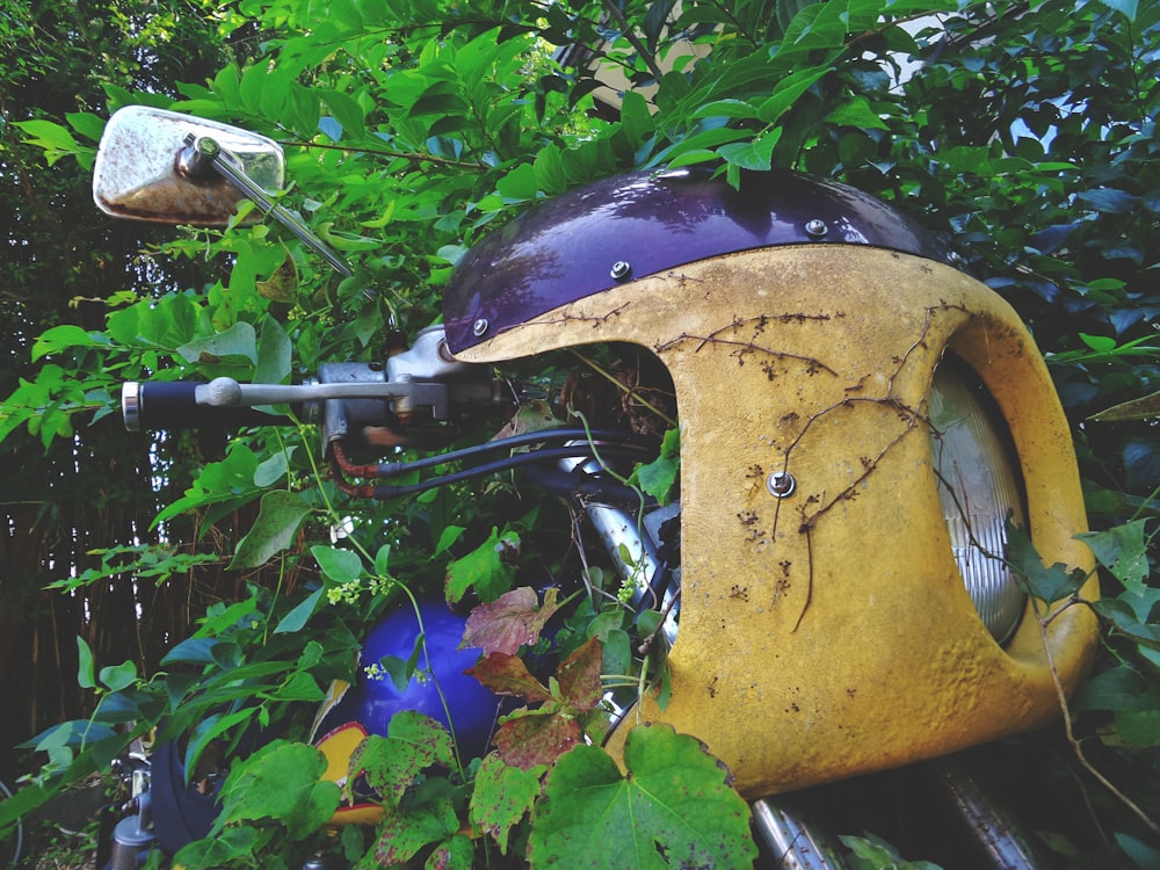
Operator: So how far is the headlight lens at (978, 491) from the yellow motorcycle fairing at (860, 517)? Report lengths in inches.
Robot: 5.5 inches
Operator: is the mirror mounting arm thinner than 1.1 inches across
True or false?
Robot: true
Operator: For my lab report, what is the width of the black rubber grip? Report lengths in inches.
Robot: 1.2 inches
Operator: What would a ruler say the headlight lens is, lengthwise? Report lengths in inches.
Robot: 7.1 inches
